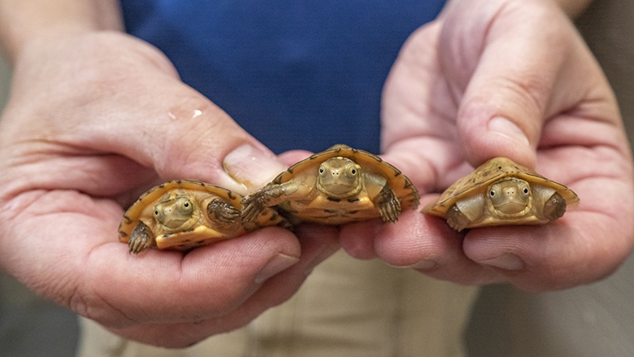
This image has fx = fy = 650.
### How far off is point <531, 65> from whoever took this picture? I need it in centimeters. Leave out the unit.
16.3

### How far is the yellow-brown shell located at <200, 228> from where the picture was taken? I need it in centimeters. Leave out the unit.
14.5

### Based on this photo, what's the distance between point <162, 131> and the yellow-brown shell located at <200, 228>? I need it in centimeters. Leave out the unit.
2.7

### Measure the straight-line distance from the turtle shell located at <342, 203> to point <19, 219>. I need it in centimeters. Leave out the unit.
8.2

### Give me the range from the camera to the turtle shell located at <342, 203>. I need it in centimeters. Leave out the unit.
14.4

### Give me the range from the camera to point <162, 131>. I need it in centimeters. Leave out the unit.
15.4

### Give me the direct distance from point <83, 111> to point <531, 65>. I need it in centimeters. Leave out the unit.
11.4

